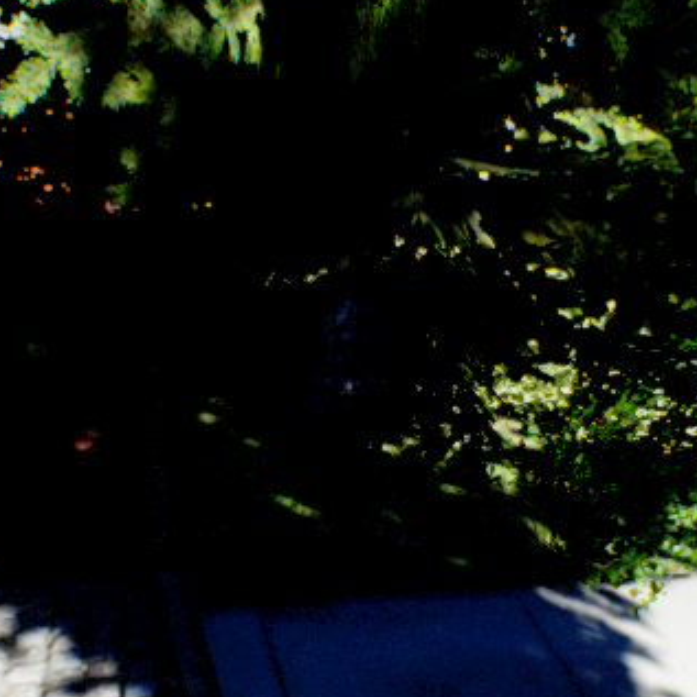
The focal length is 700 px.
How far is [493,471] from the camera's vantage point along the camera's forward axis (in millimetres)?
5936

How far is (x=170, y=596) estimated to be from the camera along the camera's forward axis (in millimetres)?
4059

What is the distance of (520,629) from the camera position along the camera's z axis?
418 cm

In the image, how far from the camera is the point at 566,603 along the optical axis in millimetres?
4503

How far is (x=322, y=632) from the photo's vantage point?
155 inches

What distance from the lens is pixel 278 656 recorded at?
372 cm

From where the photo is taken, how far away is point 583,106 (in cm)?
413

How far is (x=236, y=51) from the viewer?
9.57 feet

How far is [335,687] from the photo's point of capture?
11.7 feet
